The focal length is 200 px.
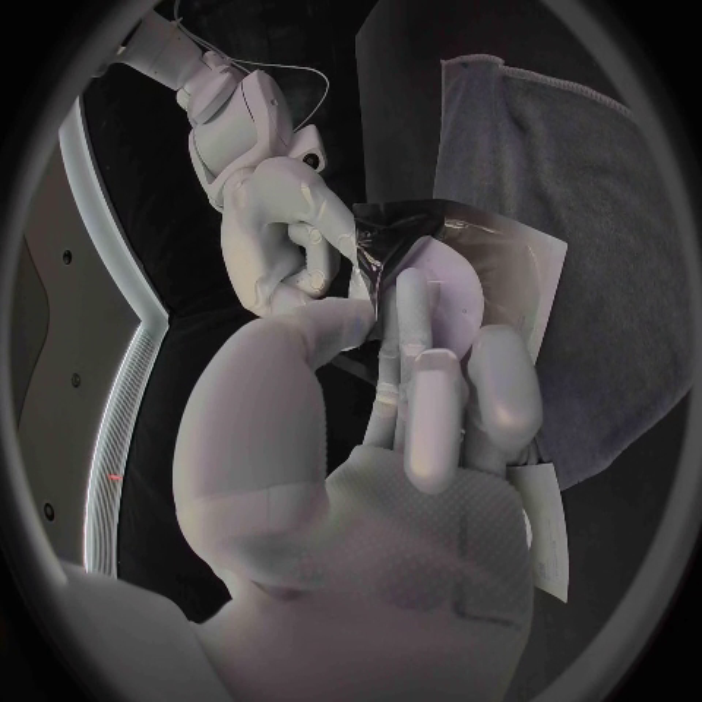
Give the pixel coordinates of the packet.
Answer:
[503, 269]

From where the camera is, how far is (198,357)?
1.004 metres

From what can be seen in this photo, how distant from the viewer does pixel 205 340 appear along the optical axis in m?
1.065

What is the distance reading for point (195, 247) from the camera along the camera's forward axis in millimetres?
935

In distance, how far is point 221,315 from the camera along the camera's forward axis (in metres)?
1.137

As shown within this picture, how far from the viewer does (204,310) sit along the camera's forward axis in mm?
1171

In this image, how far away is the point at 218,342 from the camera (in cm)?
104.2
